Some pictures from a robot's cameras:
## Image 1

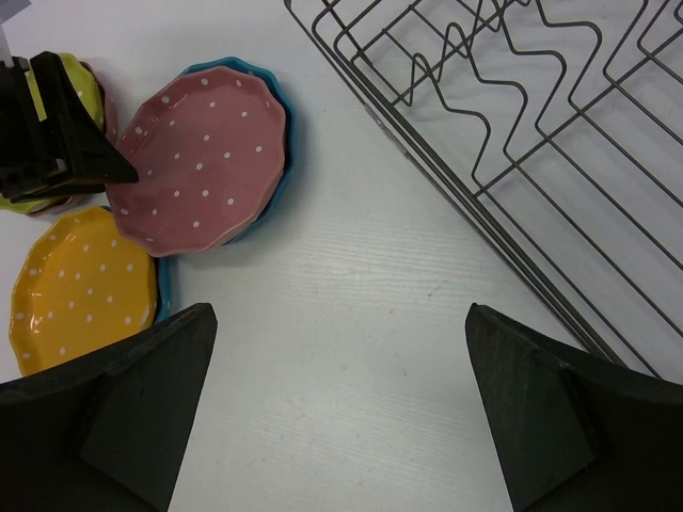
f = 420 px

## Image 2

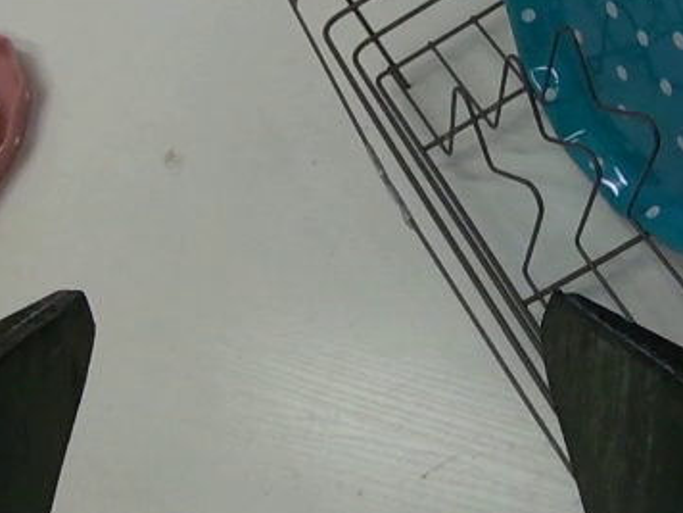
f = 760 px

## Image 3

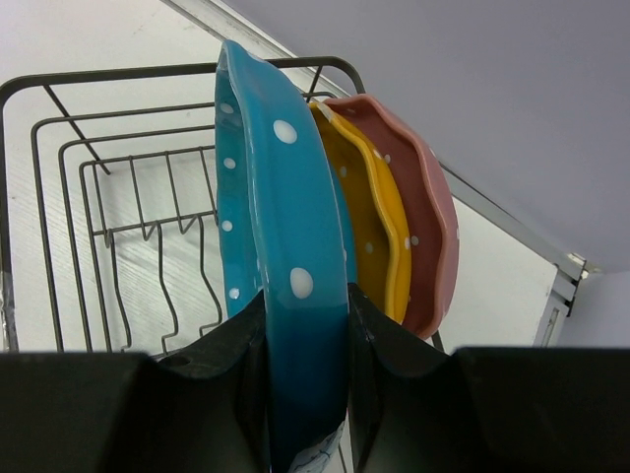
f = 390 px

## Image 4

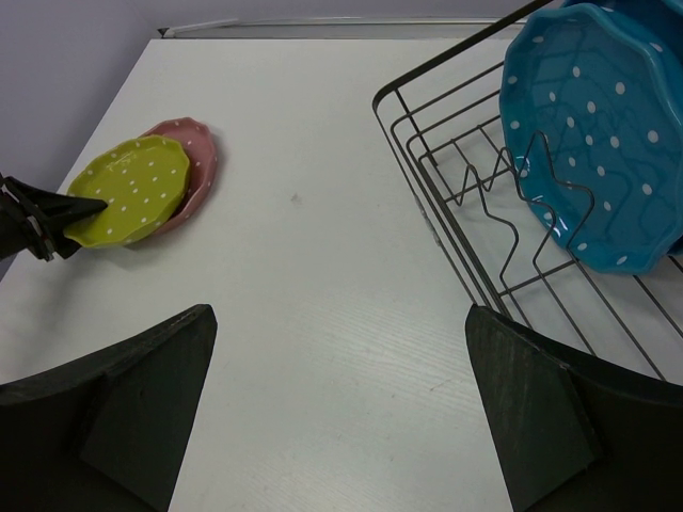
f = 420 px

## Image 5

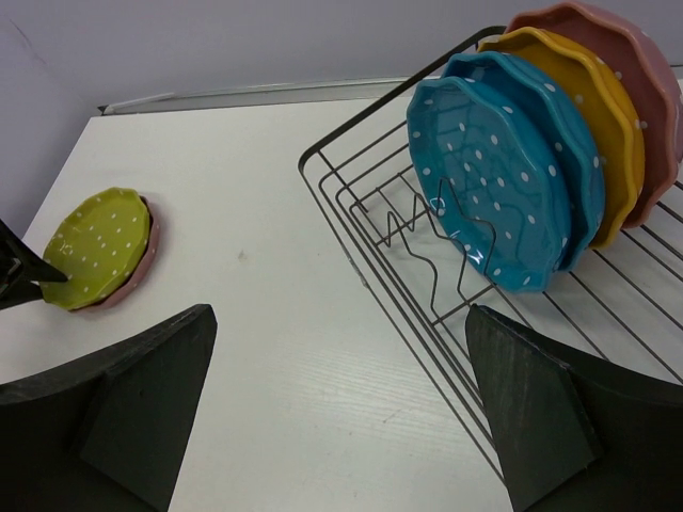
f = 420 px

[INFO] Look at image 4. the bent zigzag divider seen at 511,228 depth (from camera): 401 millimeters.
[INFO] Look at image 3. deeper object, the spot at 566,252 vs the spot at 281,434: The spot at 566,252.
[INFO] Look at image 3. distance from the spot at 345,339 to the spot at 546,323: 432 millimeters.
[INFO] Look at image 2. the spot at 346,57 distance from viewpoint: 505 millimeters.
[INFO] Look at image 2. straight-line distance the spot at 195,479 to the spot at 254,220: 159 millimeters.
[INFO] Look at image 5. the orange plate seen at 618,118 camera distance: 258 millimeters.
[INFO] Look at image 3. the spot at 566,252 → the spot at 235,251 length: 426 millimeters.
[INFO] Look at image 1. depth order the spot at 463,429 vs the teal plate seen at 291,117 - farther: The teal plate seen at 291,117.
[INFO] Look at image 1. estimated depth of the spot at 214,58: 458 millimeters.
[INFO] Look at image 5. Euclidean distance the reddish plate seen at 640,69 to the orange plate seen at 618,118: 38 millimeters.
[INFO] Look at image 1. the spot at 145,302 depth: 405 millimeters.
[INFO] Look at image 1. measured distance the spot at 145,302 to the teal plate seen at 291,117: 225 millimeters.
